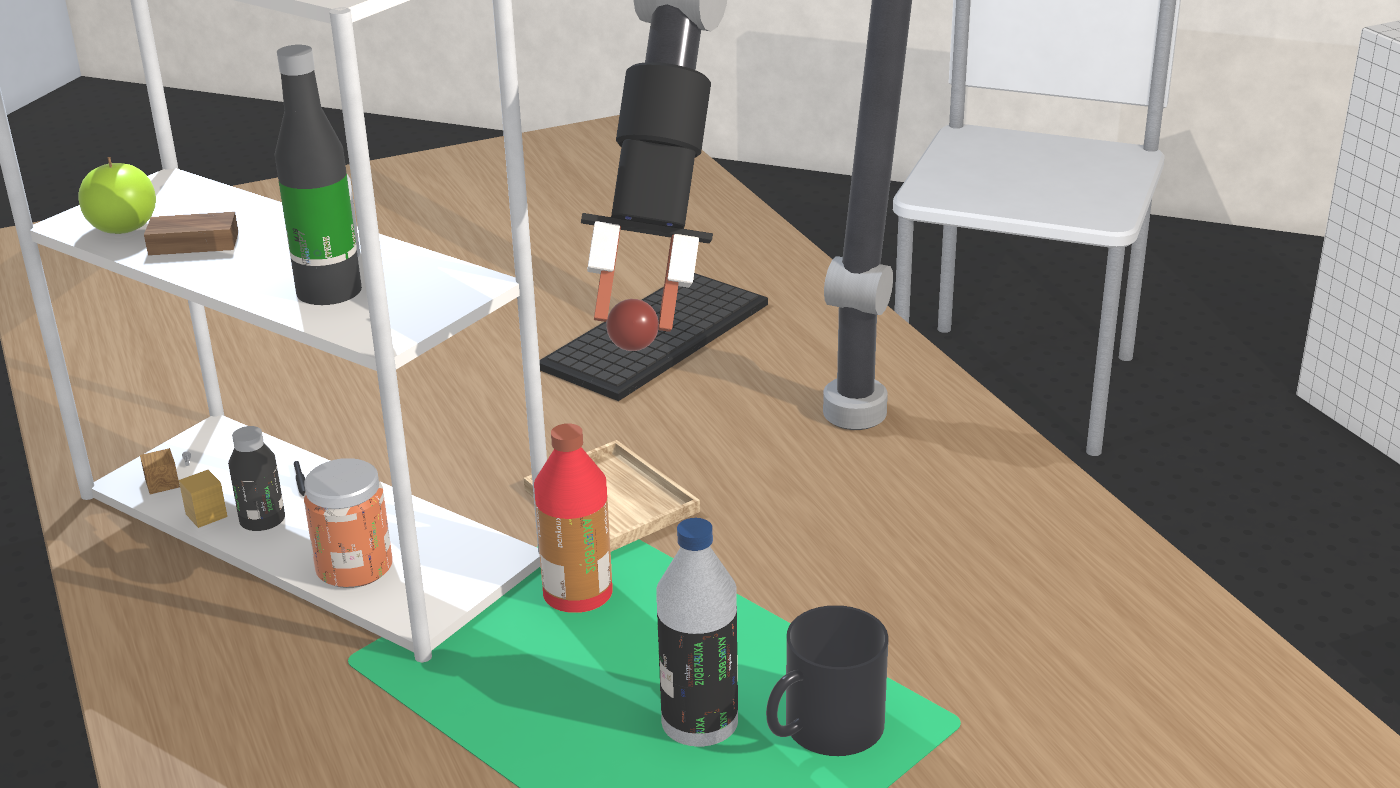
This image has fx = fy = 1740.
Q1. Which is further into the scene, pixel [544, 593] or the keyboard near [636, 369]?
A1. the keyboard near [636, 369]

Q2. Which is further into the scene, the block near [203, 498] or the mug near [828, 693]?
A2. the block

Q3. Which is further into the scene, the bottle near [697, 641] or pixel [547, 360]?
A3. pixel [547, 360]

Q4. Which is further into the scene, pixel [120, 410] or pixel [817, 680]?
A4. pixel [120, 410]

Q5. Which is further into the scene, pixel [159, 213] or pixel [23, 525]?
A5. pixel [23, 525]

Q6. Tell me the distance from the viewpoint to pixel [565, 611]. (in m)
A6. 1.71 m

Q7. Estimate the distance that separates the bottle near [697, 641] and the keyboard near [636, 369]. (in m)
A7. 0.66 m

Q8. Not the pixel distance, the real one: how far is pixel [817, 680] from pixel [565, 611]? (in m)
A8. 0.32 m

